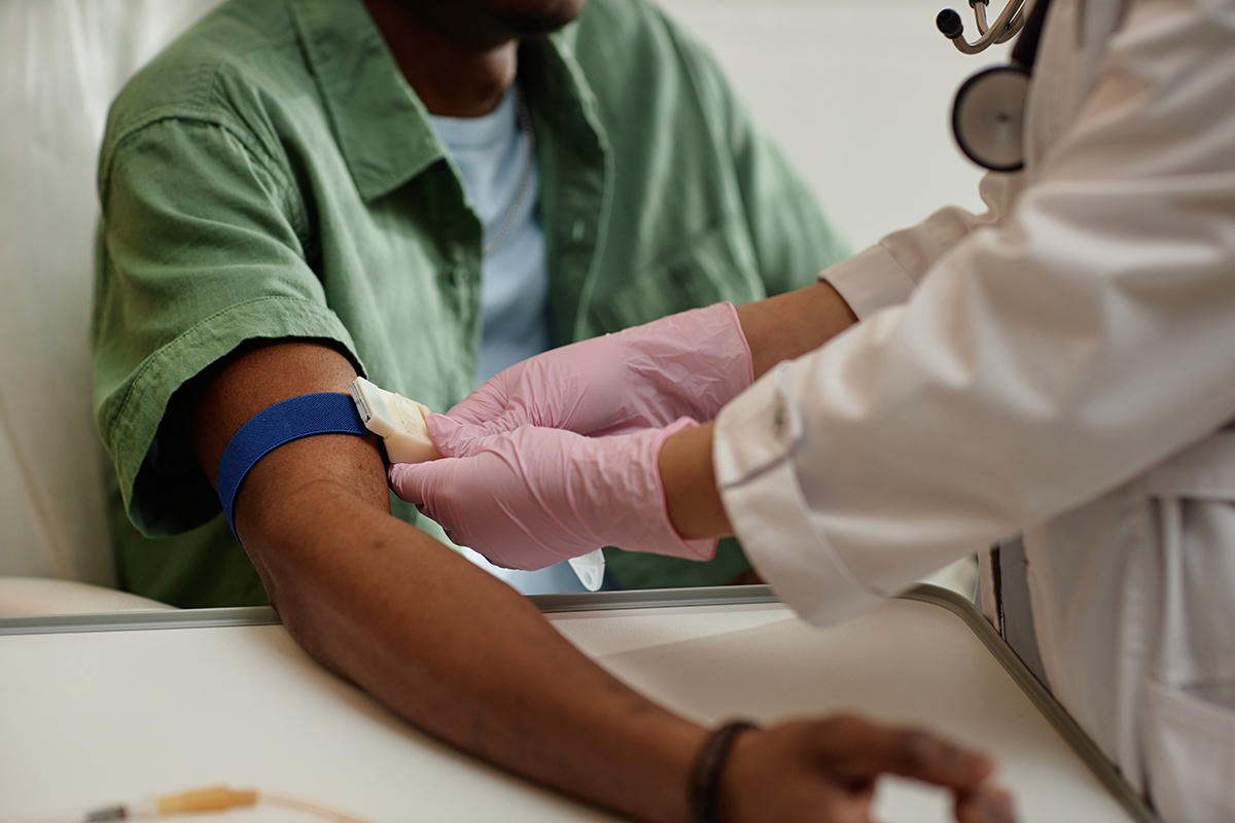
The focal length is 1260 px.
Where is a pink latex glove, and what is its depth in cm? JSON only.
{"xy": [545, 494], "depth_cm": 64.4}
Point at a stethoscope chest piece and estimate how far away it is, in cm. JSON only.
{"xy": [993, 117], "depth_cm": 61.9}
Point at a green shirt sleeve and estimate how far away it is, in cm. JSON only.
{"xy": [189, 295], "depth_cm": 76.2}
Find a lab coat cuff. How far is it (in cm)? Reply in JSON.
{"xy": [792, 548], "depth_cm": 56.5}
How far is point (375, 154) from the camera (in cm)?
94.5
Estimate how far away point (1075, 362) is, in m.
0.527
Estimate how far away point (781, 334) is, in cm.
76.7
